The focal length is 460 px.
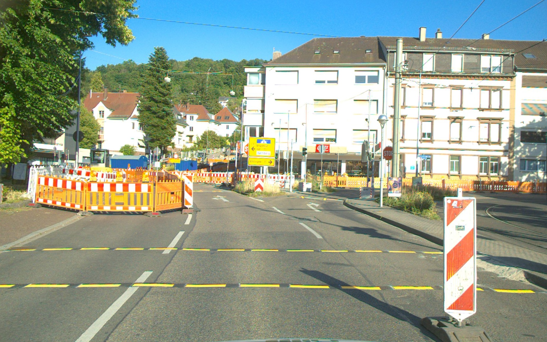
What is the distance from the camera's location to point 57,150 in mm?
61666

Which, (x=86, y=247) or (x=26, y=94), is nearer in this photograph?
(x=86, y=247)

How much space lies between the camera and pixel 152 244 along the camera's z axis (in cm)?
935

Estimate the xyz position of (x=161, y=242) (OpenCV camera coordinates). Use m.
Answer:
(-2.41, 1.47, 9.55)

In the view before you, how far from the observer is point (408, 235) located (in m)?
11.5

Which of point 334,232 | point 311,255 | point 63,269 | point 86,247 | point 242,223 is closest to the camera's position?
point 63,269

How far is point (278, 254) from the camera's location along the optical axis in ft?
28.0

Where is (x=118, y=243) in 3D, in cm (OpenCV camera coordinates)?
(-326, 146, 941)

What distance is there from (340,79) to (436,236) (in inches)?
1546

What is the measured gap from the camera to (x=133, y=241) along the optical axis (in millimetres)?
9722

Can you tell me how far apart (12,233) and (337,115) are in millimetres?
40622

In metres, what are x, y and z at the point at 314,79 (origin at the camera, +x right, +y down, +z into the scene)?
(3.89, -9.02, 49.17)

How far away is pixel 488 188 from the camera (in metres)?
41.4

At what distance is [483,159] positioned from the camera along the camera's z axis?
53279 millimetres

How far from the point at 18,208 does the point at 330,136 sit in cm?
3702

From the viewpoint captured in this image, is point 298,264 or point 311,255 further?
point 311,255

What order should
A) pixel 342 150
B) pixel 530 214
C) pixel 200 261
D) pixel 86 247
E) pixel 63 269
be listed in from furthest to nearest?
1. pixel 342 150
2. pixel 530 214
3. pixel 86 247
4. pixel 200 261
5. pixel 63 269

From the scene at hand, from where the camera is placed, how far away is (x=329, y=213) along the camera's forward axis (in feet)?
56.2

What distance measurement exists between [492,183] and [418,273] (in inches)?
1516

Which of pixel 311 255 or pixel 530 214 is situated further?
pixel 530 214

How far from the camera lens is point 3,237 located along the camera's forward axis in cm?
997

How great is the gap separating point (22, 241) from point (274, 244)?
539 cm

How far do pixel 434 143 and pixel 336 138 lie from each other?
10.1 m
